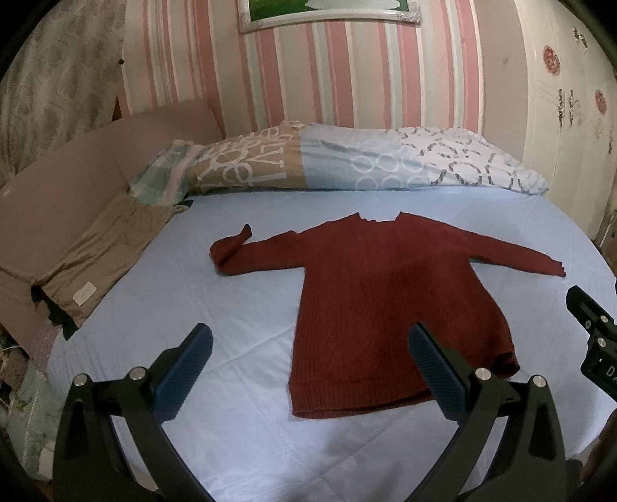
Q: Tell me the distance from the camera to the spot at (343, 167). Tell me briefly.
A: Roughly 0.851 meters from the viewpoint.
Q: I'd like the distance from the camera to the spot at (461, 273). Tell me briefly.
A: It's 0.456 meters away.
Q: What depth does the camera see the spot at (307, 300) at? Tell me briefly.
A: Its depth is about 0.454 meters.
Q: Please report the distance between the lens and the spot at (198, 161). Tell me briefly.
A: Depth: 0.999 meters.
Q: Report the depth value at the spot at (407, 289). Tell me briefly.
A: Roughly 0.443 meters.
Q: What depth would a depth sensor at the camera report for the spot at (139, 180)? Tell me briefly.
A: 0.942 meters or so.
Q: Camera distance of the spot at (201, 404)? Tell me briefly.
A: Its depth is about 0.297 meters.
